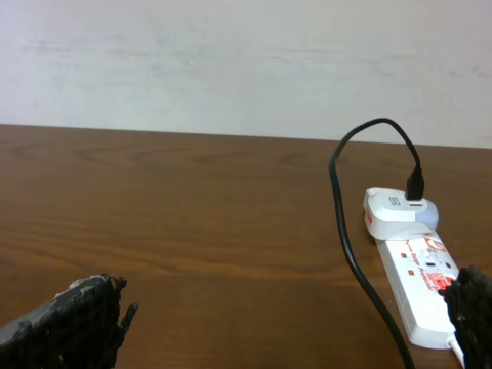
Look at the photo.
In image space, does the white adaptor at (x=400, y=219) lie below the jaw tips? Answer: No
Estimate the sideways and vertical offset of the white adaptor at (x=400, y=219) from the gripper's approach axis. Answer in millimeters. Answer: Right by 121 millimeters and down by 100 millimeters
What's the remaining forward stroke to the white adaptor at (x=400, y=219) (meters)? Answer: 0.215 meters
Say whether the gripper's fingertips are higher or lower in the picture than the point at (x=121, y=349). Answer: Higher
